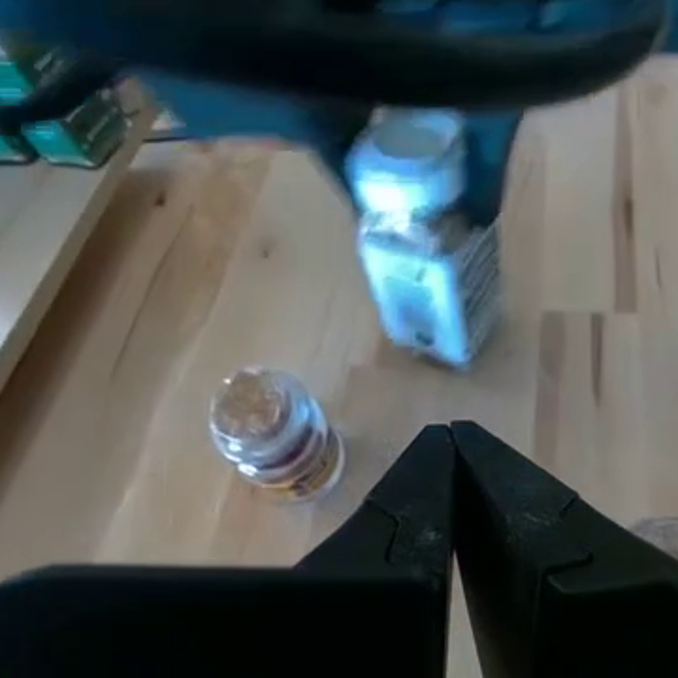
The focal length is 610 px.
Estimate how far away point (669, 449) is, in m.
0.239
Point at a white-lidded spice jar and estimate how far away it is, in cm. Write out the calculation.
Position in the image: (275, 439)
Opposite edges: (238, 469), (315, 400)
Span in the image = sqrt((315 - 238)^2 + (469 - 400)^2) = 103 px
Actual span ≈ 3.9 cm
Depth = focal length * actual span / span in the image = 610 * 3.9 / 103 = 23.1 cm
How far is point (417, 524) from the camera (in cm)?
6.8
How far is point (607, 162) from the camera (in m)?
0.330
